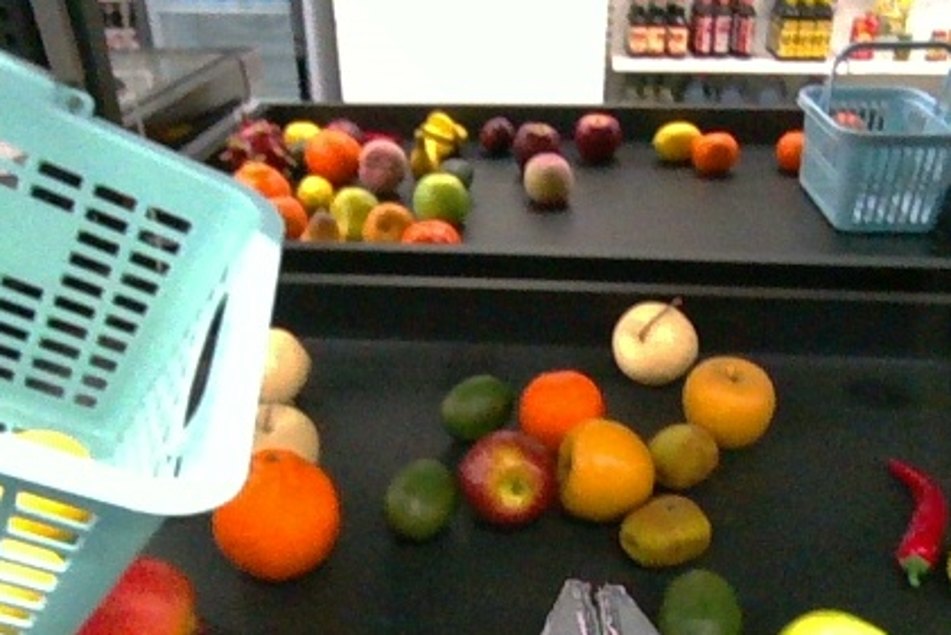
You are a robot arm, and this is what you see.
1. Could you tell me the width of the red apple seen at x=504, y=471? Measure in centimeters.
Roughly 7.9 centimeters.
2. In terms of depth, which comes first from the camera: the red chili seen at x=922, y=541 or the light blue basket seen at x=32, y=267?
That's the light blue basket.
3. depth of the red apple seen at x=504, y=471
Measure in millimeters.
About 742 millimeters from the camera.
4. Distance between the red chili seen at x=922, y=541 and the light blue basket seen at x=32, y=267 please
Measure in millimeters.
The distance is about 677 millimeters.
